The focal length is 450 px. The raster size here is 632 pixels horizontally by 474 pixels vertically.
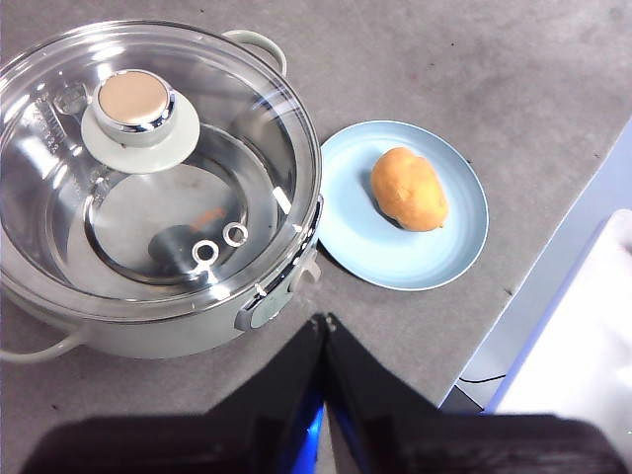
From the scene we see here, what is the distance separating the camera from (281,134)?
0.371 meters

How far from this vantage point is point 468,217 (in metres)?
0.493

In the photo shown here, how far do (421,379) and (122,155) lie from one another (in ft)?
1.062

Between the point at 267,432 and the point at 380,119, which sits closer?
the point at 267,432

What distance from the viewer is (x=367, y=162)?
19.94 inches

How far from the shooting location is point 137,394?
385mm

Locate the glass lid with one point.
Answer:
[247,128]

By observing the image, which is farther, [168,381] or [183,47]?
[168,381]

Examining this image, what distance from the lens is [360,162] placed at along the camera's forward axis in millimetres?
505

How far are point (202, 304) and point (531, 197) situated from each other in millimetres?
419

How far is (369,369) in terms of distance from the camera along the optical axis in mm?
95

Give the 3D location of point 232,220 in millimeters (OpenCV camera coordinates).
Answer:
(-83, -15, 407)

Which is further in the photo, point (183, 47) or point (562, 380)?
point (562, 380)

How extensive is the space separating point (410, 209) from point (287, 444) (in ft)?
1.258

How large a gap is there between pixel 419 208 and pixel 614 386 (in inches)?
10.98

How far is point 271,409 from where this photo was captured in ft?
0.262

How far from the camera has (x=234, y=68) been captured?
372 mm

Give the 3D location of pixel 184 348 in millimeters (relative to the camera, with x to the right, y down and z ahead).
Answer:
(-105, 83, 338)
